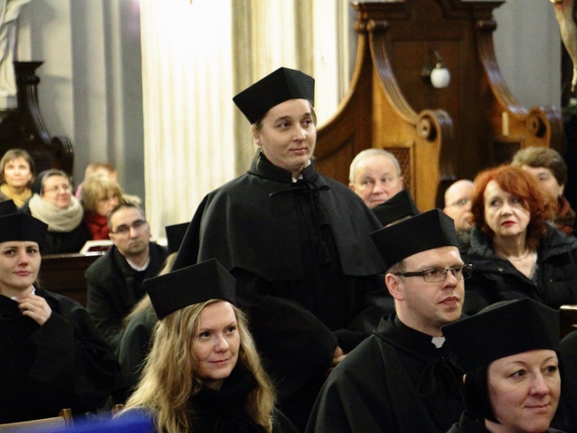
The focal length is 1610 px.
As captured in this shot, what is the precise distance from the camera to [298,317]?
6221 mm

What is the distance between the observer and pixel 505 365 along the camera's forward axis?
4.49 meters

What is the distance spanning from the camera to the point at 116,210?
9.73 m

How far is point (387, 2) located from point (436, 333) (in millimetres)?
6990

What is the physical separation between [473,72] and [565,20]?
3274 millimetres

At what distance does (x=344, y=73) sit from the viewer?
12938mm

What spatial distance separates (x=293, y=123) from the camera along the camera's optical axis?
6.42 m

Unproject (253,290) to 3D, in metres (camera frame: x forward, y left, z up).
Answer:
(6.39, 0.14, -0.29)

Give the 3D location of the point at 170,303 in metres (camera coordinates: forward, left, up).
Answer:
(5.38, 0.39, -0.29)

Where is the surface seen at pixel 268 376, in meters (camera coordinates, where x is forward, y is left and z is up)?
(5.75, 0.07, -0.57)

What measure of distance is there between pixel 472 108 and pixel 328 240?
6.24 meters

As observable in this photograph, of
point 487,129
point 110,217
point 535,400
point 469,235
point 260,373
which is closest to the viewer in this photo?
point 535,400

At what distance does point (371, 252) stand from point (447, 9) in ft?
19.9

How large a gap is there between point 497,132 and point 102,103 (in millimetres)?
8376

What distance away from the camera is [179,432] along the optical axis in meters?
5.11

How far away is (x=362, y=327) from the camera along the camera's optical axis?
20.9 ft

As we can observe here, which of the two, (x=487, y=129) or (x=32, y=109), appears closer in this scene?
(x=487, y=129)

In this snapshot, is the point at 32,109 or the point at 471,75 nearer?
the point at 471,75

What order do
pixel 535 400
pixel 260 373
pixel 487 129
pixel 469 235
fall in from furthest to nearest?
pixel 487 129
pixel 469 235
pixel 260 373
pixel 535 400

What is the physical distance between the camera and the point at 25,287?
7.04 meters

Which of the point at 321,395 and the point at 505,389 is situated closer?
the point at 505,389

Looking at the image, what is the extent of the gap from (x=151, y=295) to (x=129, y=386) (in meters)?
2.24

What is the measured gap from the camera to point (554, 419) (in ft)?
17.3
